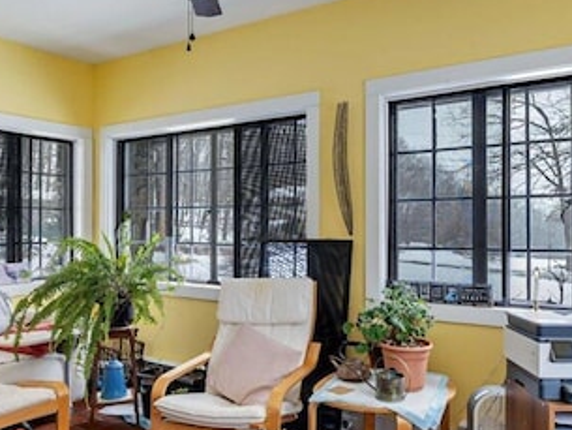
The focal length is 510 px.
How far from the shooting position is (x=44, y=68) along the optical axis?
436cm

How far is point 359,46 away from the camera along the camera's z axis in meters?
3.27

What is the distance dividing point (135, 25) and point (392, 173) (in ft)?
7.22

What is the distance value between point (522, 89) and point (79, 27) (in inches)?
122

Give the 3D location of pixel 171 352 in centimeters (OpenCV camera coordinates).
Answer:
(-92, 111, 418)

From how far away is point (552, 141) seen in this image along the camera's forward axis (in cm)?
277

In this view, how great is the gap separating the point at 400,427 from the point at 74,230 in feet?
11.3

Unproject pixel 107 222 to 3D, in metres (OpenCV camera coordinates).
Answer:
(-1.59, 0.07, 4.67)

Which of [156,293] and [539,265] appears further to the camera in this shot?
[156,293]

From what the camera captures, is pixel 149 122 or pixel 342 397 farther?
pixel 149 122

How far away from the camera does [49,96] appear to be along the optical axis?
439 cm

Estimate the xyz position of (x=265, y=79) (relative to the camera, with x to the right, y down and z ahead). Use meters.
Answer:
(-0.14, -0.95, 3.67)

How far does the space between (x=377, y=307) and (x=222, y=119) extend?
1.92 m

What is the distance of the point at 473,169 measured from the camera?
118 inches

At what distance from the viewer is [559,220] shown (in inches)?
108

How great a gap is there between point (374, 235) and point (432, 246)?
359mm

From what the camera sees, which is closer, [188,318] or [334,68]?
[334,68]

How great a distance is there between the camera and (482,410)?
7.83ft

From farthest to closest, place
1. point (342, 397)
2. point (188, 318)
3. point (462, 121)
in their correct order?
point (188, 318)
point (462, 121)
point (342, 397)

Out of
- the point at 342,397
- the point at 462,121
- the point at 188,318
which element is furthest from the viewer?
the point at 188,318

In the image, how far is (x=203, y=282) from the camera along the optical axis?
13.6 feet

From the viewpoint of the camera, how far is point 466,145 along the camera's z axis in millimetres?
3018

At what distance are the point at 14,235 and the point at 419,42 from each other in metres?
3.42
